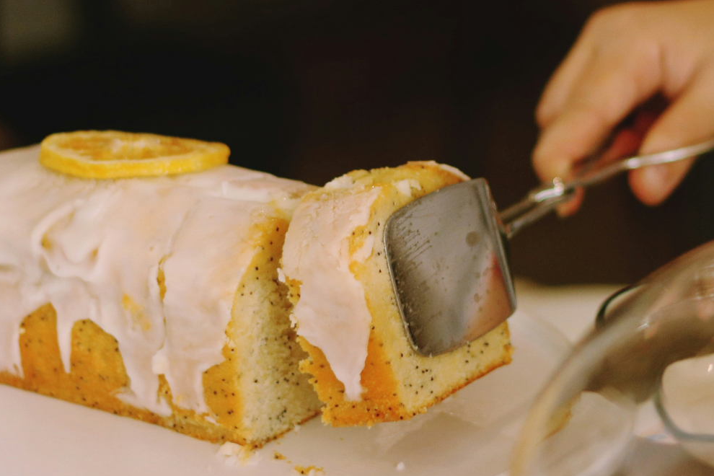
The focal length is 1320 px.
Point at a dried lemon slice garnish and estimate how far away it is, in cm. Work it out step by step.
Pixel: (128, 155)
Edges: (40, 153), (228, 155)
Apparent size = √((228 - 40)² + (155 - 153)²) = 188 px
True size ≈ 6.2 cm
Depth = focal length · true size / apparent size = 1320 · 6.2 / 188 = 43.5 cm
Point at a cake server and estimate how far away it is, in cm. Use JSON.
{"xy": [474, 248], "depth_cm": 38.7}
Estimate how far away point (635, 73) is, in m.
0.50
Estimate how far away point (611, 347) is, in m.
0.30
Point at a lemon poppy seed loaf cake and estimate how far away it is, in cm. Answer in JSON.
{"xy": [172, 288], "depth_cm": 39.1}
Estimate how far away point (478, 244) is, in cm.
38.8
